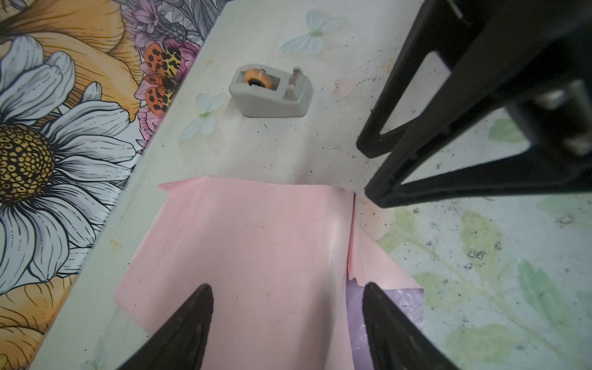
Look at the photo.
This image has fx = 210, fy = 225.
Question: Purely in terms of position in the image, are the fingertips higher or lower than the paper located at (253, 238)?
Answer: lower

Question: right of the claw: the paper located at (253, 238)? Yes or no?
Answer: no

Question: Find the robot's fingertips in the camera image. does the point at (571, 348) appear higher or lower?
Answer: lower

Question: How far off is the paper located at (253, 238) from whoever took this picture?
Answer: 7 in

